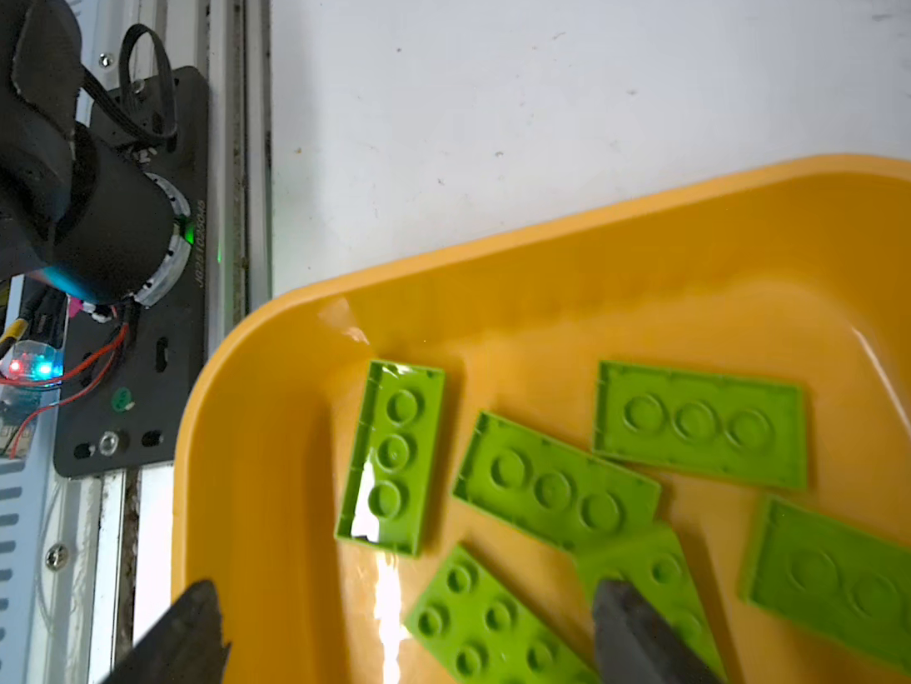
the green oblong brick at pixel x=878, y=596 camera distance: 0.164 meters.
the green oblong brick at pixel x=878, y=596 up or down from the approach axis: Down.
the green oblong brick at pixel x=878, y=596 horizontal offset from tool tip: 0.141 meters right.
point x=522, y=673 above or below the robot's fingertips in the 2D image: Below.
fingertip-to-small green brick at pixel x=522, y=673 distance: 0.114 meters.
